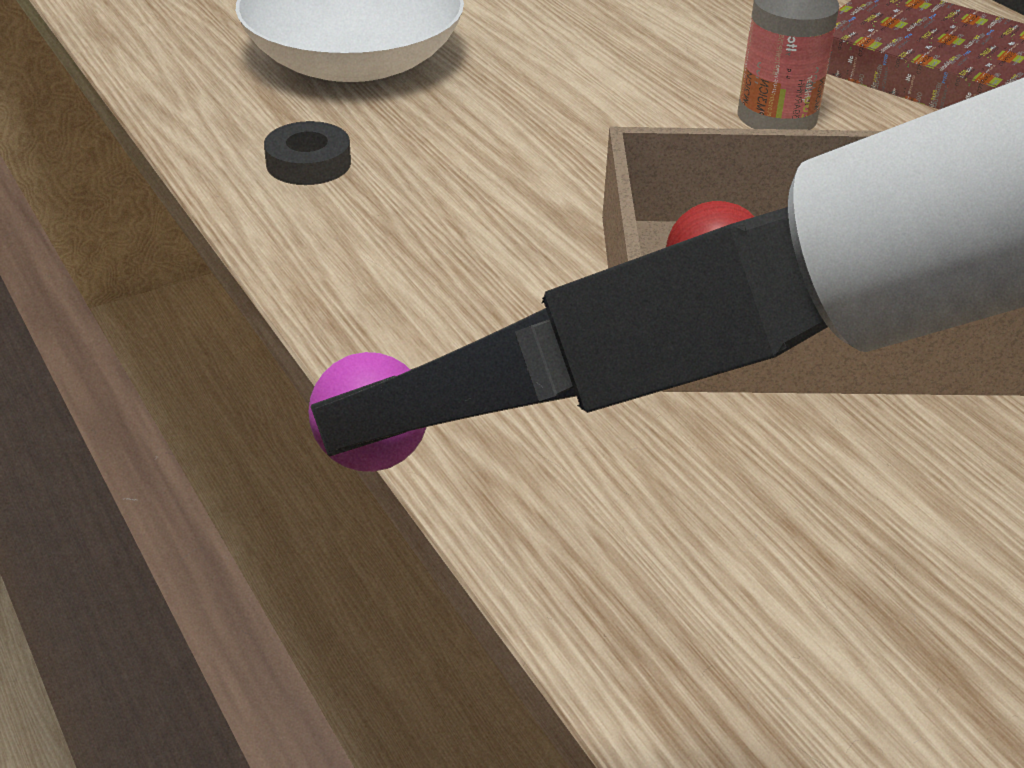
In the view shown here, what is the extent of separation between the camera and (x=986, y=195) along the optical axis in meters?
0.299

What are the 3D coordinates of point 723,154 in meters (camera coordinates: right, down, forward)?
(0.149, -0.162, 0.924)

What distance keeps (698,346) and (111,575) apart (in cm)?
21.9

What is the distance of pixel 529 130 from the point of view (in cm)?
106.6

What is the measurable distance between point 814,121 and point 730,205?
0.268m

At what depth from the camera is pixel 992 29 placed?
1156 millimetres

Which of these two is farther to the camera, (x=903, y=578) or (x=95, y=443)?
(x=903, y=578)

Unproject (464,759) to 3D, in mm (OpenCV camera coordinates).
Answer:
(-51, 406, 1415)

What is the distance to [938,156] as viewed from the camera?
1.008ft

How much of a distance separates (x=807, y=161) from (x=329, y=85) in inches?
32.96

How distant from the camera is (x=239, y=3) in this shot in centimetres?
112.1

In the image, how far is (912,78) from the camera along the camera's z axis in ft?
3.645

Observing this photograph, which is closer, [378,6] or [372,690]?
[378,6]

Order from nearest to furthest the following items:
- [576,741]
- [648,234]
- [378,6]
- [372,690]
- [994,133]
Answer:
[994,133], [576,741], [648,234], [378,6], [372,690]

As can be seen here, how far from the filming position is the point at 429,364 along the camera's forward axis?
379 mm

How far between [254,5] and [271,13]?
20 mm

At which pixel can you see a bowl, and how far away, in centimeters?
[349,34], 118.8 centimeters

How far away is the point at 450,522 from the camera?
0.721 meters
